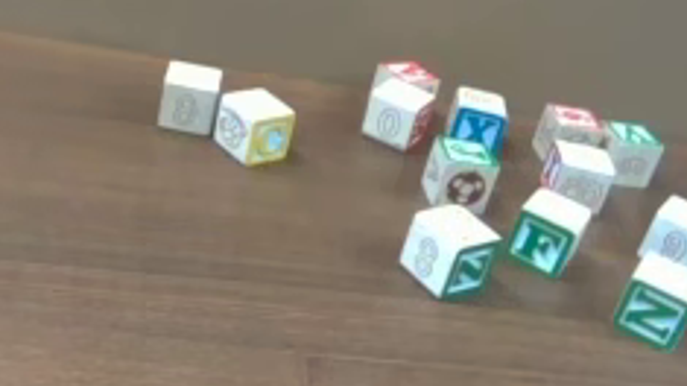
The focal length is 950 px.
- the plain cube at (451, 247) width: 4.1 cm
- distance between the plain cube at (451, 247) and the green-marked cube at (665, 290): 10.0 cm
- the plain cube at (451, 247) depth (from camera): 43.7 cm
